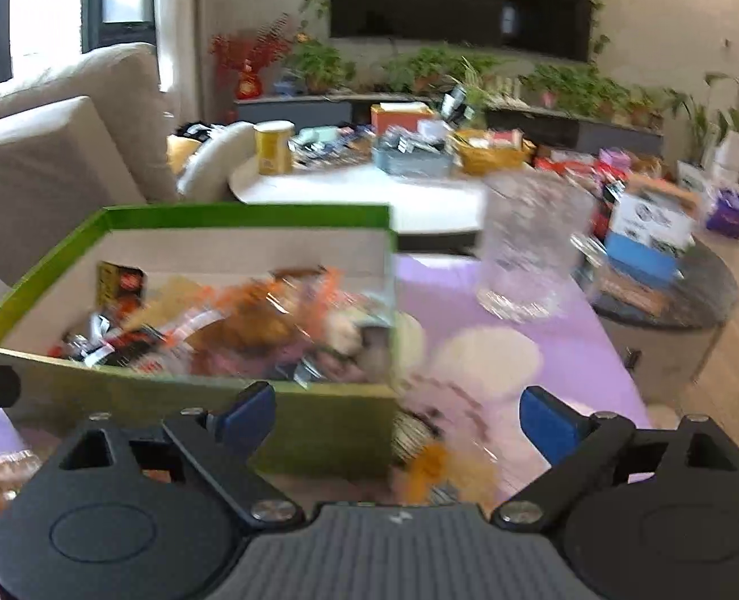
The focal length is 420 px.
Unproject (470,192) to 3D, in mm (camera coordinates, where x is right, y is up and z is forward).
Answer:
(206, 221, 829)

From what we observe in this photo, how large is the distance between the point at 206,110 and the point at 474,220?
2.02 m

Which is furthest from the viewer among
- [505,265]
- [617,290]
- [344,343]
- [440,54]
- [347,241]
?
[440,54]

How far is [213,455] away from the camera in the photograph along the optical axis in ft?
0.25

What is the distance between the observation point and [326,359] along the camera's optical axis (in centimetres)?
19.6

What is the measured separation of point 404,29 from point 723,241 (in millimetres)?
2131

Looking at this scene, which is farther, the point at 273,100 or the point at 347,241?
the point at 273,100

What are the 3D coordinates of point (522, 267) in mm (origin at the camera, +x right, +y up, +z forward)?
(111, 23, 293)

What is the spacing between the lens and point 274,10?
6.353ft

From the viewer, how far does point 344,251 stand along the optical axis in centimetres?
35.5

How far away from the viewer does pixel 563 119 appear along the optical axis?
2.08 m

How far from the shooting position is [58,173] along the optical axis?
46.6cm

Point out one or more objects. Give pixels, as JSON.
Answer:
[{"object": "glass mug", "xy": [536, 246]}]

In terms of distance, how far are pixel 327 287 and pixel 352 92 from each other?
7.352ft

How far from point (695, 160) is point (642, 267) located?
2.50 metres

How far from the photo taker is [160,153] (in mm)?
628

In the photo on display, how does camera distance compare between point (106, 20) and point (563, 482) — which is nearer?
point (563, 482)

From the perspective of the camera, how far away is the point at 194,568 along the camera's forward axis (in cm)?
4.1
